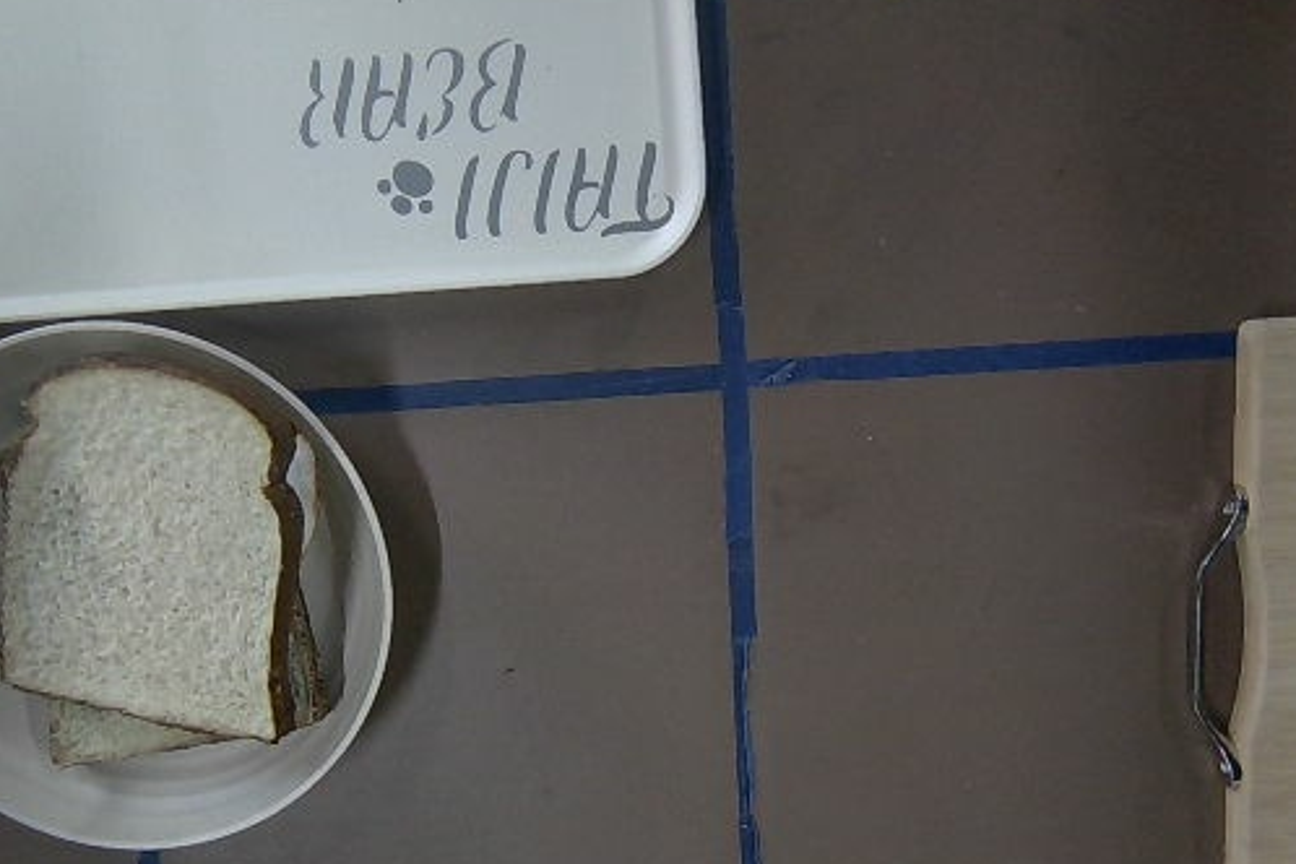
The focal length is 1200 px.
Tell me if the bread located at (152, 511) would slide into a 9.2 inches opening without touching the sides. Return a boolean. True
